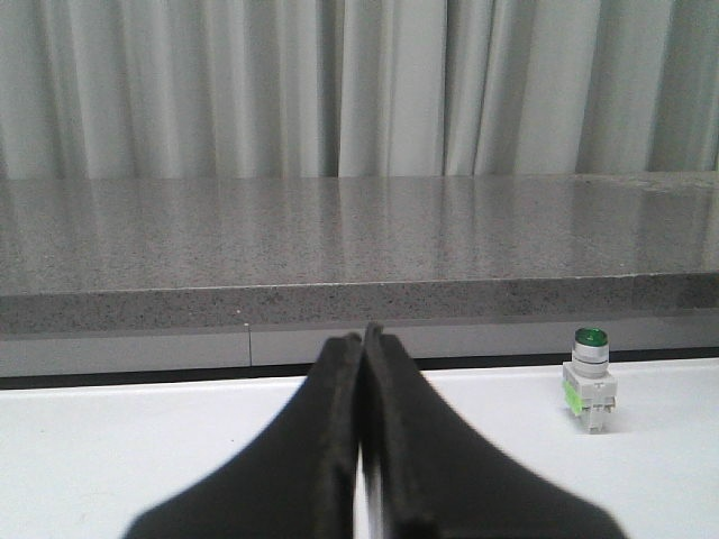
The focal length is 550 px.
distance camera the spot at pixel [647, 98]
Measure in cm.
~114.6 cm
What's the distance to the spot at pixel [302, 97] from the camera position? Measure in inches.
~43.2 in
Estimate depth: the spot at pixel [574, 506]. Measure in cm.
~6.0 cm
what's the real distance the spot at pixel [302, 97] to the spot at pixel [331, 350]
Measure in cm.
~104.1 cm
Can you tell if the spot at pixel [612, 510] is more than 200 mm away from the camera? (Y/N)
Y
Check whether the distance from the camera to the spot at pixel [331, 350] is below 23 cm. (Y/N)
Y
